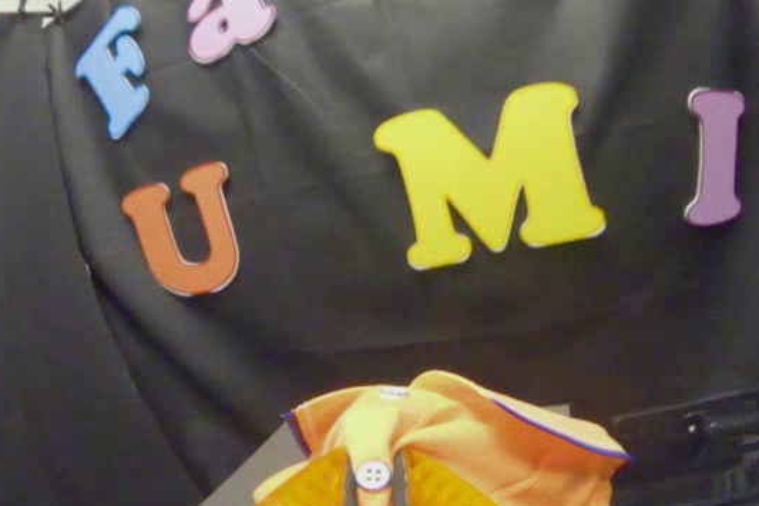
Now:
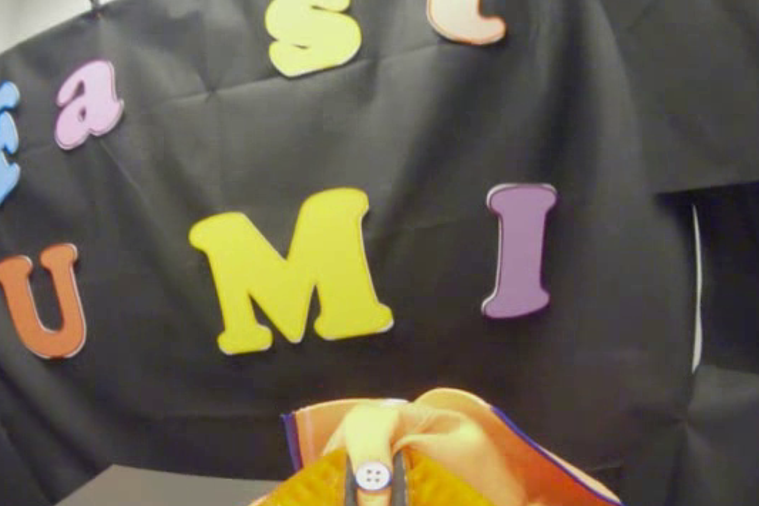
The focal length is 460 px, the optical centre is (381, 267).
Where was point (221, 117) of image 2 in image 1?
[396, 15]
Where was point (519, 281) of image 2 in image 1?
[717, 187]
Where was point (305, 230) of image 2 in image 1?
[510, 126]
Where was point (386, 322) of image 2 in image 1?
[598, 226]
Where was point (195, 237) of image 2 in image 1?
[382, 138]
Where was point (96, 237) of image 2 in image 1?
[250, 152]
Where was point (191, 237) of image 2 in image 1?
[376, 139]
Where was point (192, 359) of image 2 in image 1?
[372, 280]
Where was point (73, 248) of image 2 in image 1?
[222, 167]
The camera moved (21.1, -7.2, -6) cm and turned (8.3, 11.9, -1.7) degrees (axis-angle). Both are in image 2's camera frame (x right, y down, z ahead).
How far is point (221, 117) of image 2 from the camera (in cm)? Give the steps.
In image 1: (396, 15)
Lens distortion: too large to triangulate
Estimated depth ≈ 83.2 cm
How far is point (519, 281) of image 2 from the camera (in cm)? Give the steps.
In image 1: (717, 187)
Lens distortion: too large to triangulate
Estimated depth ≈ 86.7 cm
